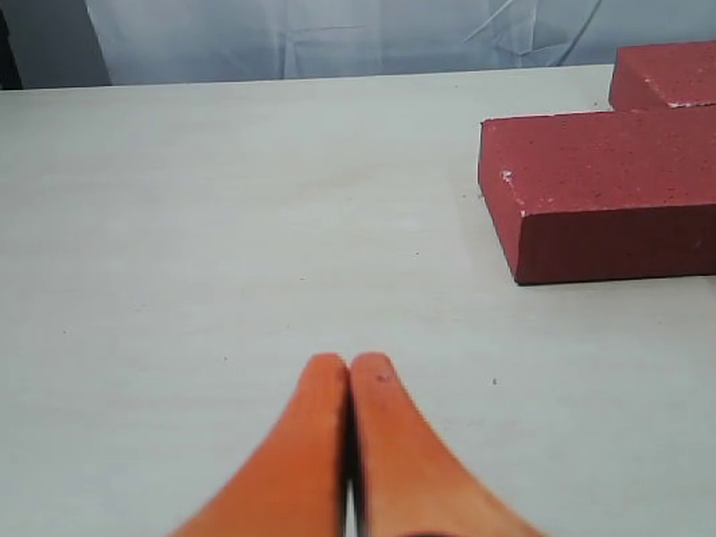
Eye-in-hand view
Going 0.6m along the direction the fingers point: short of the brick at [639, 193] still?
No.
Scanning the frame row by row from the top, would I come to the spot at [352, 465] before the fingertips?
No.
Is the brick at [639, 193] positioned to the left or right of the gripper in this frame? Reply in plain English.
Right, that's it.
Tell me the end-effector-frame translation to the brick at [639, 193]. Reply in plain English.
You'd move 0.164m to the right, 0.039m down and 0.251m forward.
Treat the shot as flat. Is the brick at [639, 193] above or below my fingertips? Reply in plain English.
The brick at [639, 193] appears above the fingertips in the shot.
